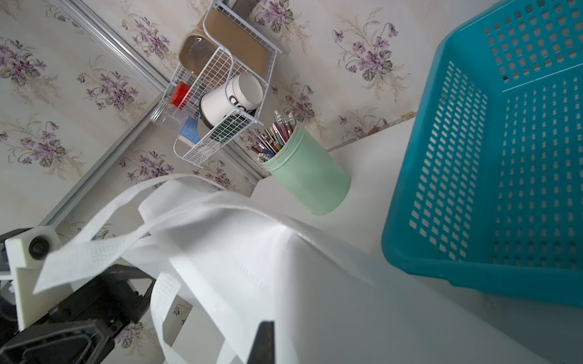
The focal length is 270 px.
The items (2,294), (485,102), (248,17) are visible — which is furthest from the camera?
(248,17)

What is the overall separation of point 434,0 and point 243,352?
20.15 inches

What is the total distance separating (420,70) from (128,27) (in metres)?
0.722

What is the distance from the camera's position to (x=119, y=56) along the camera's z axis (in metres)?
0.736

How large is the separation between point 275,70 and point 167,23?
29.6cm

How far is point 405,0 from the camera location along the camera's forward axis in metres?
0.443

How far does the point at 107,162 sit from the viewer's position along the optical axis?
2.151 feet

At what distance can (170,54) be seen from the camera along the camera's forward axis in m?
0.718

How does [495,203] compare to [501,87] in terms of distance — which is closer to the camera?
[495,203]

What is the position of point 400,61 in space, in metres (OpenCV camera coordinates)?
(0.198, -0.207, 0.511)

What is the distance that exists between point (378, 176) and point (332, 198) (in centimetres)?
8.9

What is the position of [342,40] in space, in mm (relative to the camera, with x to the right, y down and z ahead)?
(96, -254, 526)

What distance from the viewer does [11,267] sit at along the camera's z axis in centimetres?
22.7

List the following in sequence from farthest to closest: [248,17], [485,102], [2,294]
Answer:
[248,17]
[485,102]
[2,294]

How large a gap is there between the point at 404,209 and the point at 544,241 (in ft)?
0.419

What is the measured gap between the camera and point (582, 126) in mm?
303

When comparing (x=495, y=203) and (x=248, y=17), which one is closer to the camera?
(x=495, y=203)

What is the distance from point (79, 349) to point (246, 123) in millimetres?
385

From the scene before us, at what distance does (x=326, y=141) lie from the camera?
2.375 ft

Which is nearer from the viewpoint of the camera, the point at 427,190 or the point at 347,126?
the point at 427,190

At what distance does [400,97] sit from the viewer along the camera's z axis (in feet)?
1.832

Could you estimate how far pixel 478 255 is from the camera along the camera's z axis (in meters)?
0.289

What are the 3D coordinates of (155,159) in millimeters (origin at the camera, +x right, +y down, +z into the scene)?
(-402, -63, 769)
